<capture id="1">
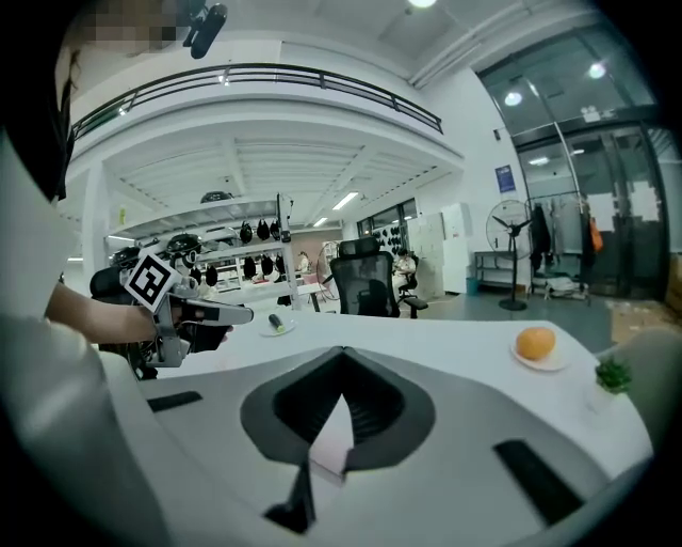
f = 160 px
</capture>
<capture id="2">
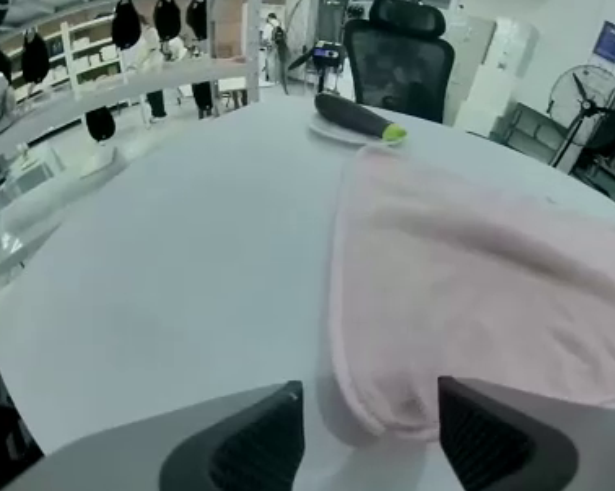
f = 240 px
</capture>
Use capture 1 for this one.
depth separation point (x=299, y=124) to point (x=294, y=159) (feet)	3.1
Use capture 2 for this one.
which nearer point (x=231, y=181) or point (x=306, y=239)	point (x=306, y=239)
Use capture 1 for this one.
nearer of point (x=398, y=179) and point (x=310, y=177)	point (x=310, y=177)
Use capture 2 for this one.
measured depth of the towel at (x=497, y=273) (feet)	0.5
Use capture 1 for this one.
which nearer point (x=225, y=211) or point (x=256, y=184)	point (x=225, y=211)
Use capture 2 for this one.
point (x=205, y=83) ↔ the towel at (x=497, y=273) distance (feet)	5.4
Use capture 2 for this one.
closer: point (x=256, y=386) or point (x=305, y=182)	point (x=256, y=386)
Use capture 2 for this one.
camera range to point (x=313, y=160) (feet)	1.0
